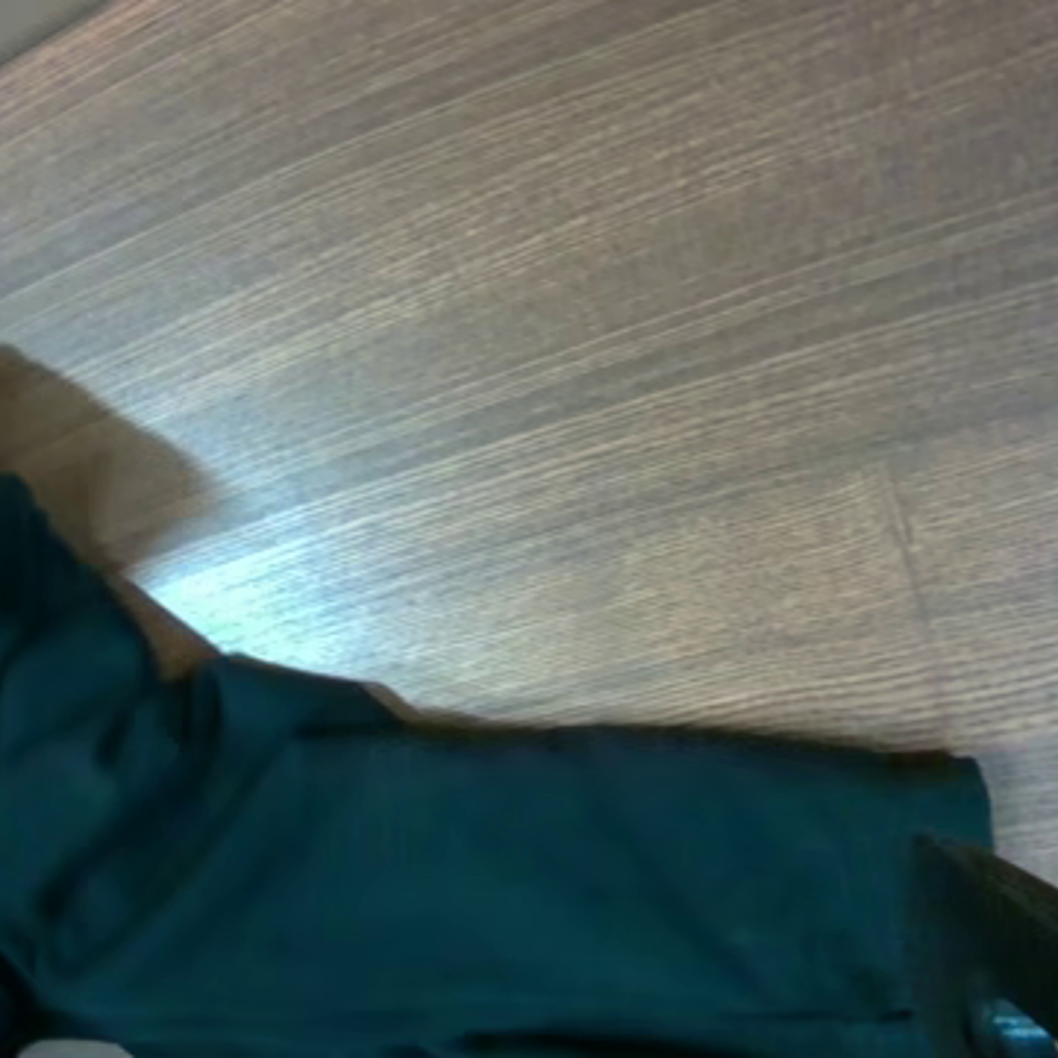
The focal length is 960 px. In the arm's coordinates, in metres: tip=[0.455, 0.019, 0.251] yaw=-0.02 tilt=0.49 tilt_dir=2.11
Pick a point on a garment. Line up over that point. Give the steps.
Garment: at (298, 877)
Spot straight below the gripper: (656, 611)
Error right in the picture ≈ -0.137 m
Error up in the picture ≈ -0.110 m
Picture right, in the arm's axes = (cos(yaw), sin(yaw)) = (cos(-0.02), sin(-0.02)) = (1.000, -0.020)
Picture up, in the arm's axes = (-sin(yaw), cos(yaw)) = (0.020, 1.000)
Move = error right * picture right + error up * picture up = -0.137 * (1.000, -0.020) + (-0.110) * (0.020, 1.000) = (-0.139, -0.107) m
Target = tip + move = (0.455, 0.019) + (-0.139, -0.107) = (0.316, -0.088) m
Distance to move = sqrt((-0.139)^2 + (-0.107)^2) = 0.175 m
Lined up before moving (within 0.02 m)? 0.175 >= 0.02, so no
